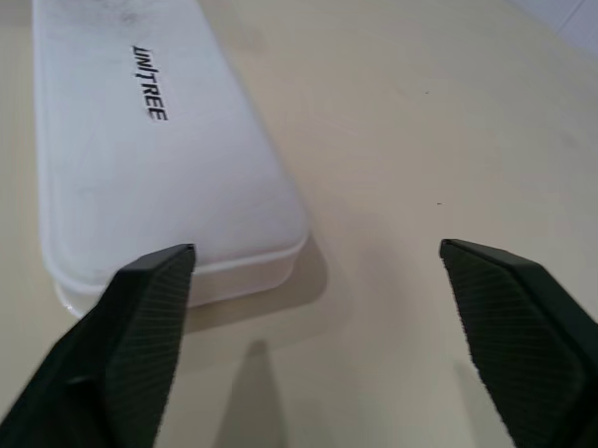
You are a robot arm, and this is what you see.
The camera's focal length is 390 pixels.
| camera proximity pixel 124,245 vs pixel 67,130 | pixel 124,245 |
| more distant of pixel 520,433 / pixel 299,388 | pixel 299,388 |
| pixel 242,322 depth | 139 mm |
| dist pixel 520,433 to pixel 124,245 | 103 mm |
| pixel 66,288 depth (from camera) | 104 mm |
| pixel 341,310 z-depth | 151 mm |
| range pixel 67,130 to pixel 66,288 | 60 mm |
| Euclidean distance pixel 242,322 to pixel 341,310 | 39 mm |
